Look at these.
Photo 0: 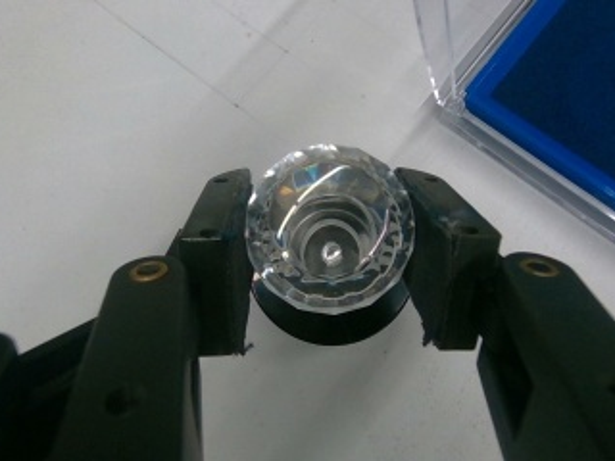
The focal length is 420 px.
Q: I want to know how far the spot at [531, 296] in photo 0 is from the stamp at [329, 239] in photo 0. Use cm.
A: 4.0
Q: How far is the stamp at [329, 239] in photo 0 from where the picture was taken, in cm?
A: 9.1
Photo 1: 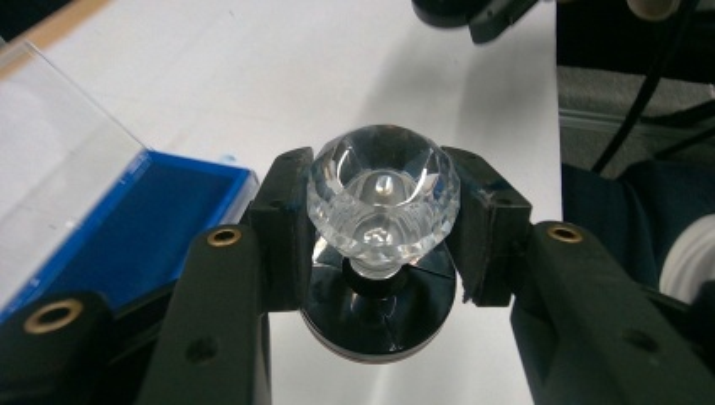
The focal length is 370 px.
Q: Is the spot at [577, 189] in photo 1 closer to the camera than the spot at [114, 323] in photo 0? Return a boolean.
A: False
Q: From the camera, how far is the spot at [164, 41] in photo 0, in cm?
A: 17.2
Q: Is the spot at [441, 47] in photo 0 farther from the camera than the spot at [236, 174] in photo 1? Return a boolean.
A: False
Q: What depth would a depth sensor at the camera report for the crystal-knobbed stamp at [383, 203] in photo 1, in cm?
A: 8.4
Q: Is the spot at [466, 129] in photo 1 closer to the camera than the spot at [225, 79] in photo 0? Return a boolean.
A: False
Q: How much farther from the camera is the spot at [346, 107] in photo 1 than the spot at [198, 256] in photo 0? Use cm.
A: 21.4
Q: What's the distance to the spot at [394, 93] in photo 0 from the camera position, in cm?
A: 16.2
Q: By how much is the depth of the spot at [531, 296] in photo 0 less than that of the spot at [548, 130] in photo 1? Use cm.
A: 19.5
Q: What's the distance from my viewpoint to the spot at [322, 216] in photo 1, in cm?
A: 8.5
